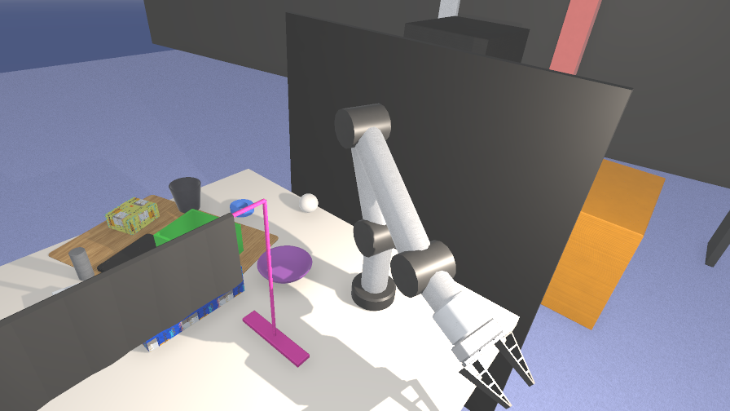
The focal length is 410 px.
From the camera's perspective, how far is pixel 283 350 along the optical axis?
2.484 ft

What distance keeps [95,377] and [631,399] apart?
1695 mm

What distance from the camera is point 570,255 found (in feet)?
5.52

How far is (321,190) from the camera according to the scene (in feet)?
4.80

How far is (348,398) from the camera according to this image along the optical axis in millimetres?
699

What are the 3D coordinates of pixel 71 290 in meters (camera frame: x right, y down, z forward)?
(-0.314, 0.091, 0.435)

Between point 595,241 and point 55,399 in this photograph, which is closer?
point 55,399

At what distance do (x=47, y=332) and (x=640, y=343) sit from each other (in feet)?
6.65

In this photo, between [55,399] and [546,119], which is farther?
[546,119]

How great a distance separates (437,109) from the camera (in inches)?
40.75

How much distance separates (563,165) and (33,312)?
928mm

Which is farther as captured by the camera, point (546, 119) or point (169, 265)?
point (546, 119)

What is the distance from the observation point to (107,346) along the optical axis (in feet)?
1.60

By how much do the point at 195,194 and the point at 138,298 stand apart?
63.4 centimetres

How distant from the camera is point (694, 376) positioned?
1.60 m

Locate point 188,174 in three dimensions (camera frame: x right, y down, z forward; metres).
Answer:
(-1.140, -0.203, 2.628)

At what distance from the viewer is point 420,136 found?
1.10m

